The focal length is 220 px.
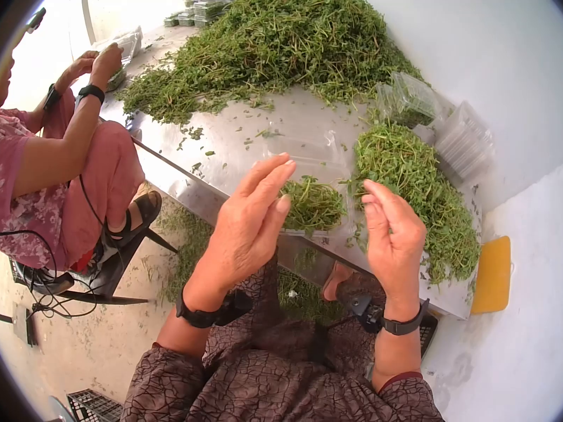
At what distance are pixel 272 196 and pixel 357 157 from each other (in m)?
0.255

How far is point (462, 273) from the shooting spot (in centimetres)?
31.0

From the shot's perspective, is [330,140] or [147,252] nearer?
[330,140]

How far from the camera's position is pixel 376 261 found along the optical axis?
207 mm

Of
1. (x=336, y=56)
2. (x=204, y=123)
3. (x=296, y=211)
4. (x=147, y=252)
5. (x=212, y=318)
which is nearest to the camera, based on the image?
(x=212, y=318)

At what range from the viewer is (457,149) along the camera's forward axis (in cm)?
32.9

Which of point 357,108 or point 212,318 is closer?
point 212,318

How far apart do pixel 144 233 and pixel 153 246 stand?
0.455 meters

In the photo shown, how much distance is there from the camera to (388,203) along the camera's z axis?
0.669 ft

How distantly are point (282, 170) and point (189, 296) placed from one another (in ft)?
0.567

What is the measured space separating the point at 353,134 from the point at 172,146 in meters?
0.357

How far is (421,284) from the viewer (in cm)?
30.8

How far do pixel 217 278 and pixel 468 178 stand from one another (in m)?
0.517

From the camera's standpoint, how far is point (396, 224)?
0.640 feet

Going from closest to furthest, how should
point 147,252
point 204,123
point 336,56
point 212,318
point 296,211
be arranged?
1. point 212,318
2. point 296,211
3. point 204,123
4. point 336,56
5. point 147,252

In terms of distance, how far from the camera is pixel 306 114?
42.3 centimetres

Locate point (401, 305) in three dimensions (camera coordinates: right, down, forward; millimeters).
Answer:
(135, 109, 203)

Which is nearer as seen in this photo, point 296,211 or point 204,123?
point 296,211

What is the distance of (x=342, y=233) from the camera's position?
0.319 meters

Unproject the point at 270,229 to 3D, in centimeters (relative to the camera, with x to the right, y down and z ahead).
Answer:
(-1.1, 1.8, 20.5)

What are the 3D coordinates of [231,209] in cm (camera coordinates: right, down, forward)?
(-4.7, -0.1, 20.0)

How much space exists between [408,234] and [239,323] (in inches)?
14.61

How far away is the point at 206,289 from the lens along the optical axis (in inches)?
8.06
